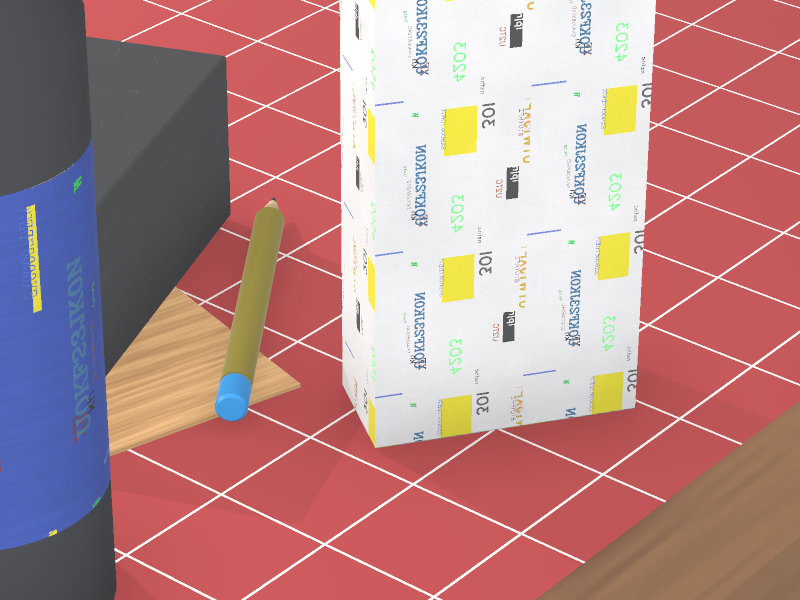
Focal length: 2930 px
Give the depth of the pen at (x=250, y=314) relative to the camera. (Unit: millimetres) Digits only.
Answer: 984
Judging from the image, how far is pixel (x=495, y=163) from the pen at (x=250, y=314) in millimetres? Digits only.
Answer: 128
Going by depth from the camera, is pixel (x=676, y=346) the nearer one relative to pixel (x=6, y=572)? True or false?
Answer: False.
Find the distance between pixel (x=533, y=166) and the camera. (Unit: millimetres) Digits only.
Answer: 899
Guess how far pixel (x=327, y=407) is from the lens. (Unit: millimetres) Digits only.
Answer: 956
Let me know the depth of pixel (x=406, y=96). (Unit: millimetres) Digits only.
Answer: 874
